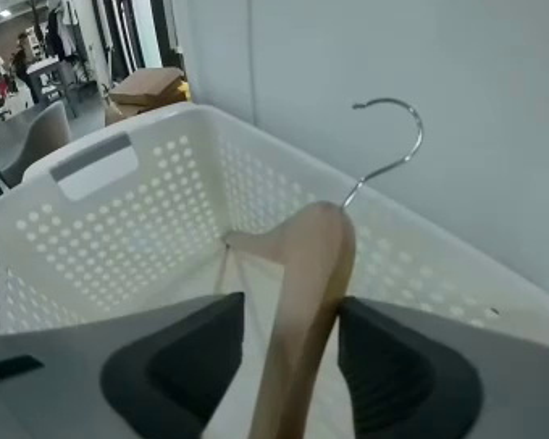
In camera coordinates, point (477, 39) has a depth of 8.5 inches.
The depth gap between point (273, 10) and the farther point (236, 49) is 6.1 inches.
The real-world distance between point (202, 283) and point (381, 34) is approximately 19.2 inches.
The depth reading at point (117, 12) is 63.7 inches.
